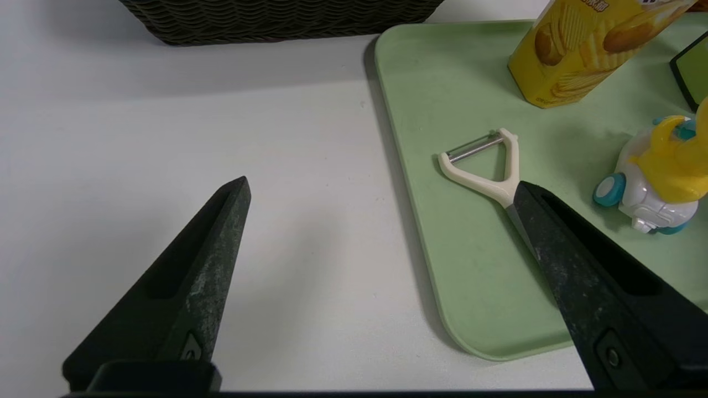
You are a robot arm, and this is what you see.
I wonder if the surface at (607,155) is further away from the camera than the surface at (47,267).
yes

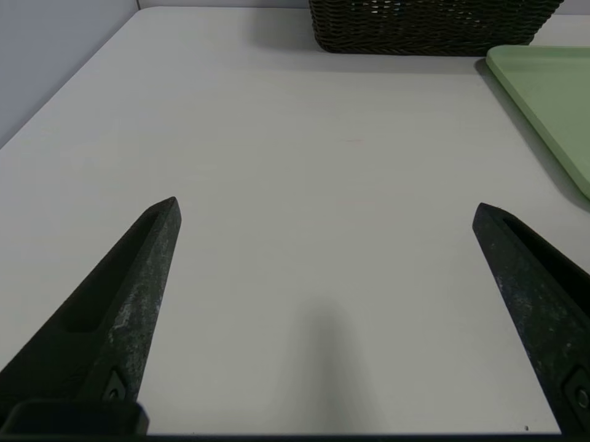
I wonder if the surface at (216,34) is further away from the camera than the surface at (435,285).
yes

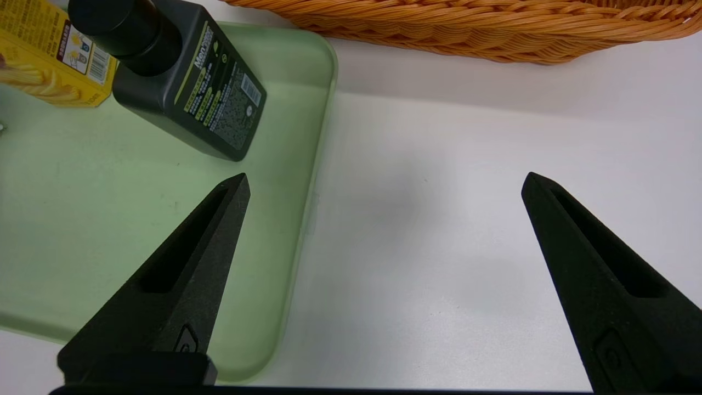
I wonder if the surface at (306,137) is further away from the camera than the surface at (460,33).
yes

